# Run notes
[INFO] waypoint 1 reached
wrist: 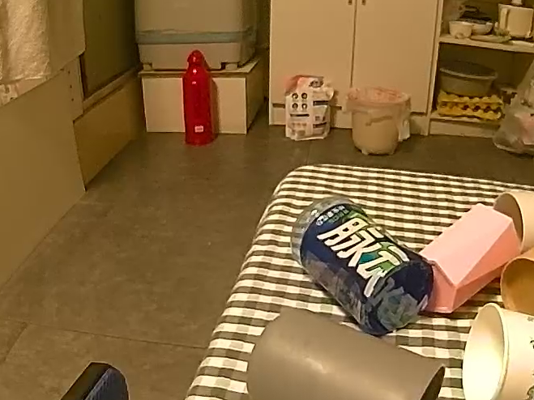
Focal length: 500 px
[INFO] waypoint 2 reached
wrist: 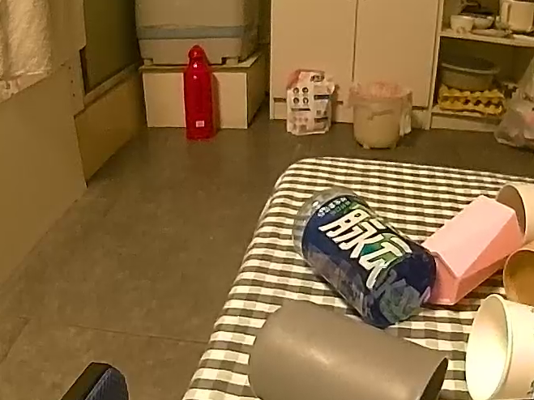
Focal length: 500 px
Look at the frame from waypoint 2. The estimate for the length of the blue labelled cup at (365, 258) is 12.4 centimetres.
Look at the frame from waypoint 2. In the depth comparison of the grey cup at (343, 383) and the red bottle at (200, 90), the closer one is the grey cup.
